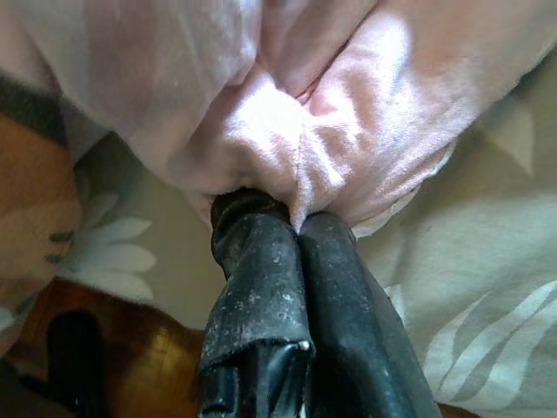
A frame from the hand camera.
The real-world distance between the spot at pixel (349, 153) and the spot at pixel (375, 62) is approximately 0.9 inches.
The z-distance from the camera to the spot at pixel (375, 62) is 3.1 inches.
The spot at pixel (391, 30) and the spot at pixel (216, 173) sit about 2.1 inches from each other.
The camera is separated from the spot at pixel (413, 259) by 5.1 inches.
